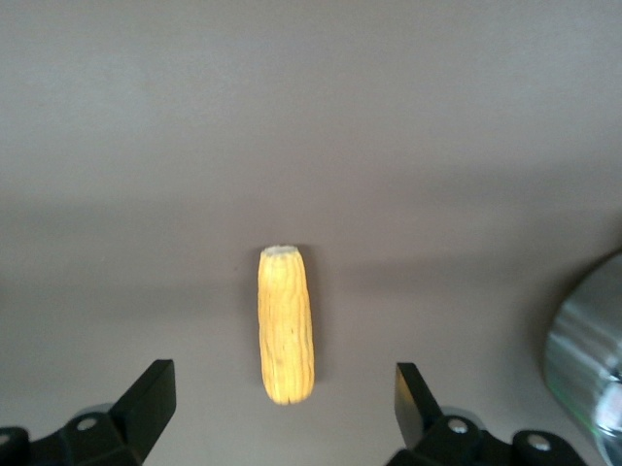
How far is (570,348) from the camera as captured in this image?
0.345 metres

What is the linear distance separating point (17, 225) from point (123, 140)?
0.141 m

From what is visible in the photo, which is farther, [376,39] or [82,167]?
[82,167]

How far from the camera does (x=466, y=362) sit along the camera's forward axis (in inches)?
15.50

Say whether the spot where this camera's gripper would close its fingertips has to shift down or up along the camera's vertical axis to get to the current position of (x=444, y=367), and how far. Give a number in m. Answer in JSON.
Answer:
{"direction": "down", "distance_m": 0.081}

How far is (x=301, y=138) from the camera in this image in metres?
0.331

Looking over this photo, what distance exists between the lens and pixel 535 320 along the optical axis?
14.89 inches

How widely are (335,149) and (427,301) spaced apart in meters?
0.175

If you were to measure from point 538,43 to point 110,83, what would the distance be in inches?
14.20

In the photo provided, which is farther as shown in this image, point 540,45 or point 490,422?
point 490,422

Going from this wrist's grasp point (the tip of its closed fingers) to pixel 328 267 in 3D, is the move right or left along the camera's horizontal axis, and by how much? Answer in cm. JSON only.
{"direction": "right", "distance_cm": 2.5}

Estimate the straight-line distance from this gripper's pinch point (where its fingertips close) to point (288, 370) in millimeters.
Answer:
199

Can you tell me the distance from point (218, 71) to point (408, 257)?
9.42 inches

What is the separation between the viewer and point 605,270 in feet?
1.133

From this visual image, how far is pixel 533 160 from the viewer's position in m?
0.332

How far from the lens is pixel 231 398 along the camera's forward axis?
413 mm

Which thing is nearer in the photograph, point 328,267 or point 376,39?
point 376,39

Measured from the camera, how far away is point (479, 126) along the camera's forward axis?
325 millimetres

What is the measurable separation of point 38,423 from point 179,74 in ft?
1.384

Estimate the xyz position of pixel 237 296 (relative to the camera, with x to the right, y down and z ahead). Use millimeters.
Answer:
(-76, 62, 377)

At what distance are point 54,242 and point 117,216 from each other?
71 mm

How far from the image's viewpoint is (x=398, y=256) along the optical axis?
361 millimetres

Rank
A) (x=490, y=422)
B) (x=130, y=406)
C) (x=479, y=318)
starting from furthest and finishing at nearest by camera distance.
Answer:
(x=490, y=422), (x=479, y=318), (x=130, y=406)

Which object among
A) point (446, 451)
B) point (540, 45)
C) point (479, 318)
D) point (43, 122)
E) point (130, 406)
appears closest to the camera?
point (446, 451)

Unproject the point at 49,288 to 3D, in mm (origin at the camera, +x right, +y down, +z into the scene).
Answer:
(-269, 55, 378)

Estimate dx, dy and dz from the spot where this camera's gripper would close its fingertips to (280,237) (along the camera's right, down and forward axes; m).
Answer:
(-0.021, -0.057, 0.194)

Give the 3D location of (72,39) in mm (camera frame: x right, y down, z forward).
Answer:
(-201, -163, 311)
